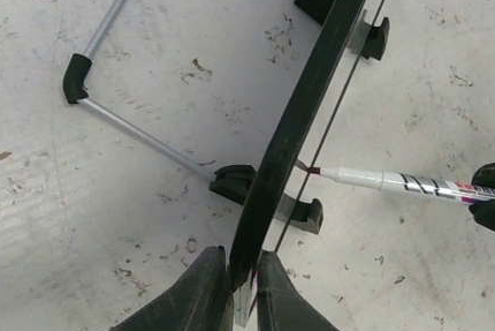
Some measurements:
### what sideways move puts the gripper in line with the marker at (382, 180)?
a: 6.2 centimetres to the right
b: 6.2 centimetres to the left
a

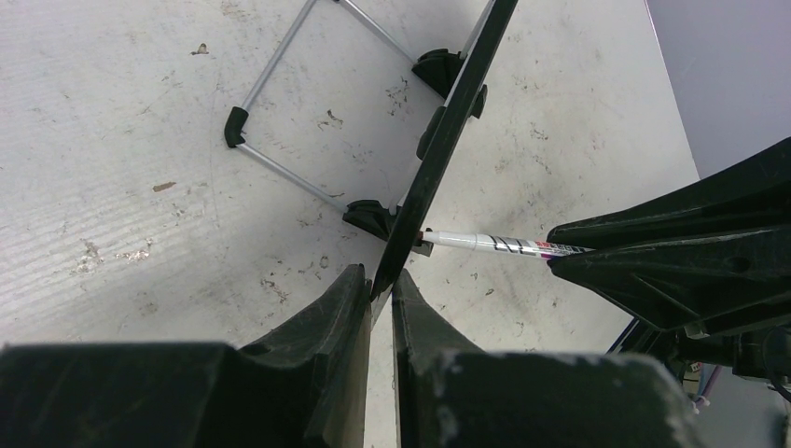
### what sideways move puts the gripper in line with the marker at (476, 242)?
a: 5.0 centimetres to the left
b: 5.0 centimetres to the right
b

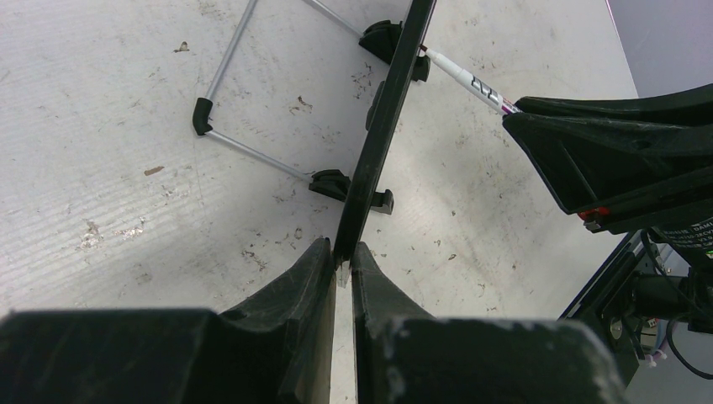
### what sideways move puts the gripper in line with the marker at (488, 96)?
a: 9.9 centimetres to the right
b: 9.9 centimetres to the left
a

